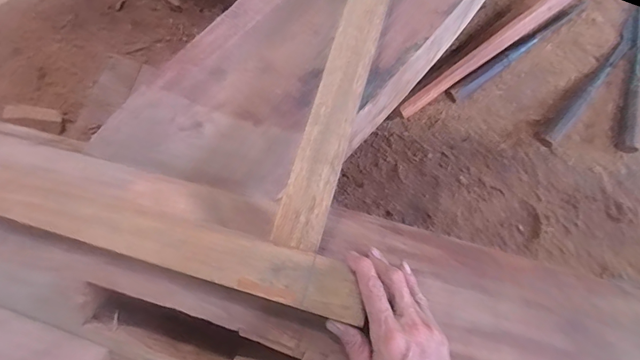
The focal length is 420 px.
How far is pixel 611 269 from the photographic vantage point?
0.808m

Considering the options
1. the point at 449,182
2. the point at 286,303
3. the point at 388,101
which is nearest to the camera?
the point at 286,303

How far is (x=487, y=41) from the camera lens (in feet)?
2.789

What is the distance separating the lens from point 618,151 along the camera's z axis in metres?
0.851

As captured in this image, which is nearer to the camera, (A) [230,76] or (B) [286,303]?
(B) [286,303]

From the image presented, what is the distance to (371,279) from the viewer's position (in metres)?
0.392

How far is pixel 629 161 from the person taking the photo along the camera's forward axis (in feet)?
2.808

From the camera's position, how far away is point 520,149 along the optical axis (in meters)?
0.850

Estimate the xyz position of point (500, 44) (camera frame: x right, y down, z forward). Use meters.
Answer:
(0.362, -0.272, 0.855)

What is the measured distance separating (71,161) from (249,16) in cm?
28.9

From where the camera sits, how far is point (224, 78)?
1.733 feet

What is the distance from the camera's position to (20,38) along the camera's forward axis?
0.861 meters

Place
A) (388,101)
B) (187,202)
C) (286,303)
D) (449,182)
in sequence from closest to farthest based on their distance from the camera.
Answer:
(286,303)
(187,202)
(388,101)
(449,182)

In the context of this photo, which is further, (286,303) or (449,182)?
(449,182)

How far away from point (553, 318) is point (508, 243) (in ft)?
1.341

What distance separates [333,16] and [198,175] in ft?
0.898

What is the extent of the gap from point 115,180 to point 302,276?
0.831ft

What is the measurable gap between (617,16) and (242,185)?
0.901 metres

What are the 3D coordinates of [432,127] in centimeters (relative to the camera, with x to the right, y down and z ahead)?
(22.7, -10.7, 85.6)

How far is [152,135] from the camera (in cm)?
50.9

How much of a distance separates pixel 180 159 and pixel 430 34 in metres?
0.358

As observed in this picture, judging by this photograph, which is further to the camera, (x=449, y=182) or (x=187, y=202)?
(x=449, y=182)

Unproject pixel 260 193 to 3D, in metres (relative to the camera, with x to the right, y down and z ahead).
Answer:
(-0.073, 0.016, 0.503)
